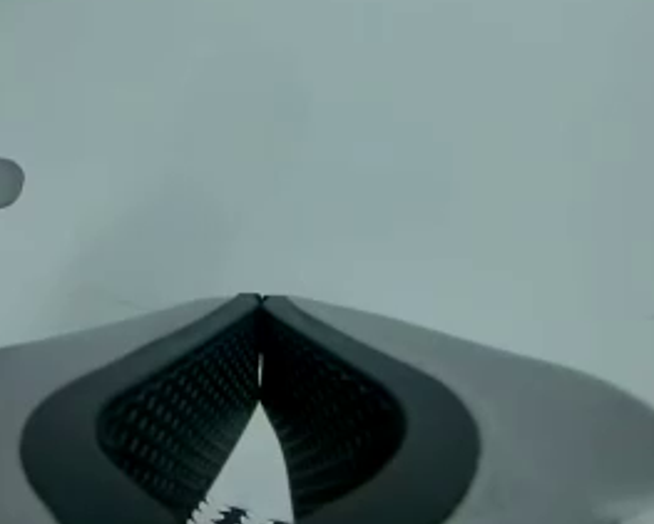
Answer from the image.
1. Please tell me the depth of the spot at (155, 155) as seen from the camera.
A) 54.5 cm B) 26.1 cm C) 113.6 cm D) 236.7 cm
A) 54.5 cm
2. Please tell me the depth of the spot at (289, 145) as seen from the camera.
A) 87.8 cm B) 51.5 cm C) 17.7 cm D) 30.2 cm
B) 51.5 cm
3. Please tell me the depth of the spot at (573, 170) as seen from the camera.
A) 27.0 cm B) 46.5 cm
B) 46.5 cm
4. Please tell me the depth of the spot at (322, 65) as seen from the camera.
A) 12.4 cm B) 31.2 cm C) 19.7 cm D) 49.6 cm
D) 49.6 cm
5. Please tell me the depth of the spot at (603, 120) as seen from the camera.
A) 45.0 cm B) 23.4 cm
A) 45.0 cm
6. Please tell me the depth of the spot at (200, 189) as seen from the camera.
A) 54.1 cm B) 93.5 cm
A) 54.1 cm
